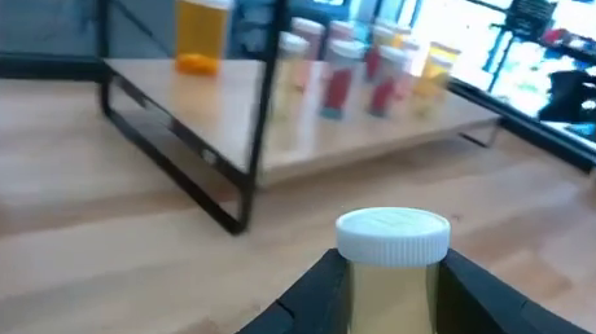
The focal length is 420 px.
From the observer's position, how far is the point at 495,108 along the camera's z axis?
2.218 feet

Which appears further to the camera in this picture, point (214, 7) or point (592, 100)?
point (592, 100)

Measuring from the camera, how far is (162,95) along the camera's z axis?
336mm

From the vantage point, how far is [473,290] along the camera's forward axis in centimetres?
7.3

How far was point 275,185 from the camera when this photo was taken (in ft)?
1.127

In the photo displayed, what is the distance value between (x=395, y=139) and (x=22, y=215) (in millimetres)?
273

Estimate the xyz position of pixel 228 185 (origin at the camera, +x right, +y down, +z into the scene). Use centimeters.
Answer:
(-5.1, 1.5, 32.7)

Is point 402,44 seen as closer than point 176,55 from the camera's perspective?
No

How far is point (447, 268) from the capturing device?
86mm

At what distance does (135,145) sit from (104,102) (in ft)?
0.222

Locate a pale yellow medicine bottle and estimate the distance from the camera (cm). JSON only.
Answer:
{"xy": [391, 321], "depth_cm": 9.0}

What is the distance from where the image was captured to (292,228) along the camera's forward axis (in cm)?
29.7

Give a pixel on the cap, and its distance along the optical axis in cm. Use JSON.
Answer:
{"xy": [393, 240], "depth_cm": 8.7}

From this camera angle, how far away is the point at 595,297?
295 mm

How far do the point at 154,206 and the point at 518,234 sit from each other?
0.303 metres

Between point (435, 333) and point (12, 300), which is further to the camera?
point (12, 300)

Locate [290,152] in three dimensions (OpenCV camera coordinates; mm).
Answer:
(-4, -10, 298)

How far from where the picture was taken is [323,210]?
0.326 metres

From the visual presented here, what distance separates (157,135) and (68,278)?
0.571 feet
